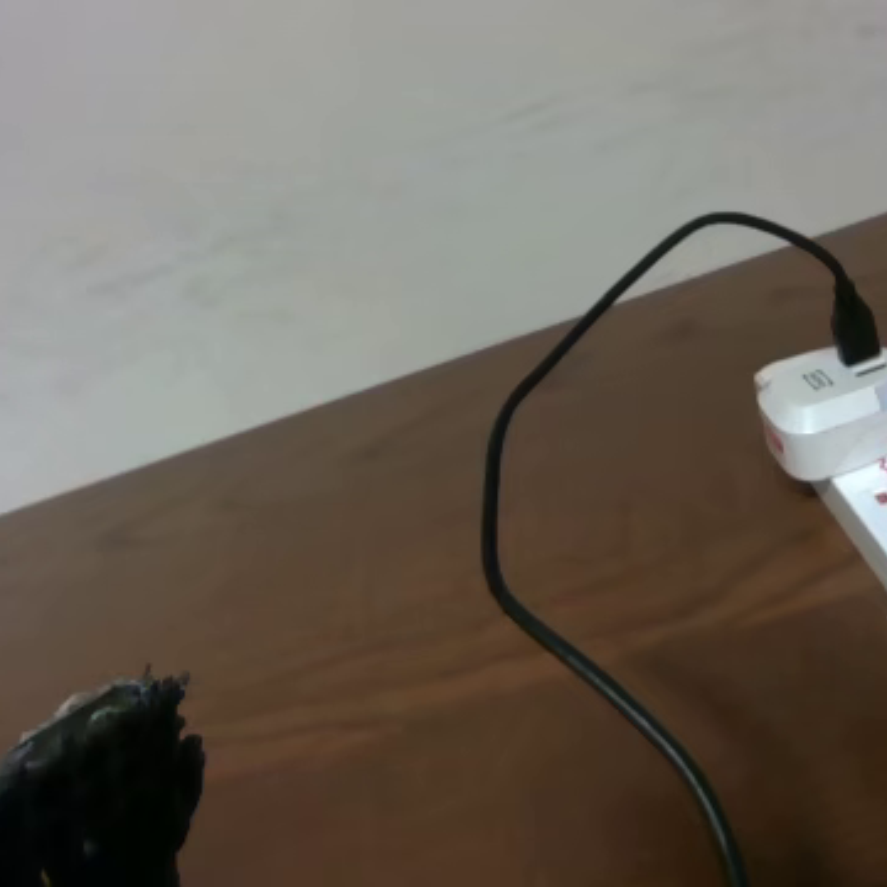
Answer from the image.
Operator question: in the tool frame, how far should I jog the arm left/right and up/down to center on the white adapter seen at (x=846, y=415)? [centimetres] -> To line the gripper up with the white adapter seen at (x=846, y=415) in its own frame, it should move 11.7 centimetres to the right and 5.3 centimetres down.
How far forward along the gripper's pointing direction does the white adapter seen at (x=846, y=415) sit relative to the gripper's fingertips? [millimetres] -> That'd be 225 millimetres.
